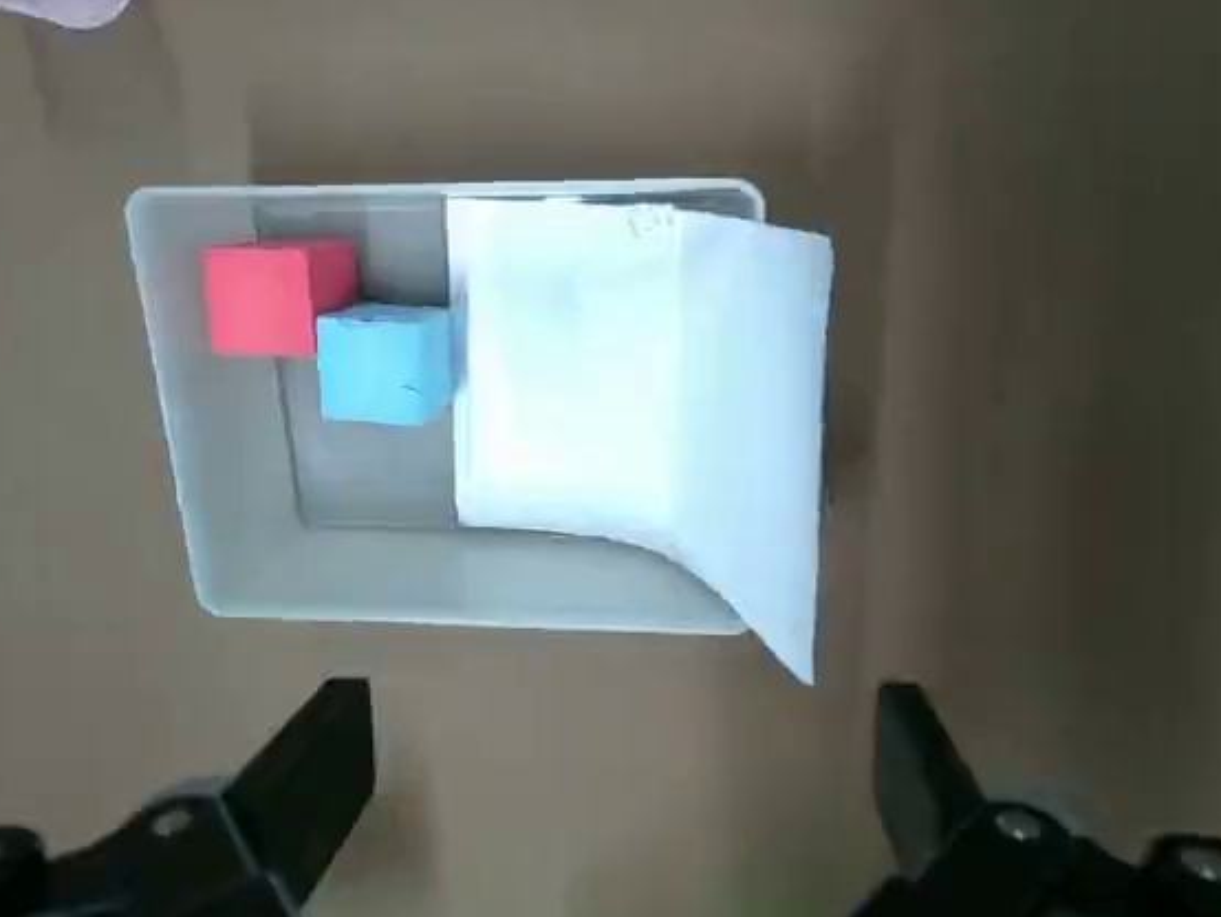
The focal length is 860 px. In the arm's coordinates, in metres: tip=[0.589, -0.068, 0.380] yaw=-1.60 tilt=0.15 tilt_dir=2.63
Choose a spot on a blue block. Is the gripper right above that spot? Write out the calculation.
Blue block: pixel (384, 355)
Spot straight below the gripper: (713, 340)
Offset right in the picture ~ -0.183 m
Offset up in the picture ~ 0.000 m
Picture right, in the arm's axes = (cos(yaw), sin(yaw)) = (cos(-1.60), sin(-1.60)) = (-0.029, -1.000)
Picture up, in the arm's axes = (-sin(yaw), cos(yaw)) = (1.000, -0.029)
Move = offset right * picture right + offset up * picture up = -0.183 * (-0.029, -1.000) + 0.000 * (1.000, -0.029) = (0.005, 0.183) m
Target = tip + move = (0.589, -0.068) + (0.005, 0.183) = (0.594, 0.115) m
Length of the move = sqrt(0.005**2 + 0.183**2) = 0.183 m
Lined up (within 0.02 m)? 0.183 >= 0.02, so no
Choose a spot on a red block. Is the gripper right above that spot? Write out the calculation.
Red block: pixel (265, 289)
Spot straight below the gripper: (713, 340)
Offset right in the picture ~ -0.248 m
Offset up in the picture ~ 0.037 m
Picture right, in the arm's axes = (cos(yaw), sin(yaw)) = (cos(-1.60), sin(-1.60)) = (-0.029, -1.000)
Picture up, in the arm's axes = (-sin(yaw), cos(yaw)) = (1.000, -0.029)
Move = offset right * picture right + offset up * picture up = -0.248 * (-0.029, -1.000) + 0.037 * (1.000, -0.029) = (0.044, 0.247) m
Target = tip + move = (0.589, -0.068) + (0.044, 0.247) = (0.633, 0.179) m
Length of the move = sqrt(0.044**2 + 0.247**2) = 0.251 m
Lined up (within 0.02 m)? 0.251 >= 0.02, so no
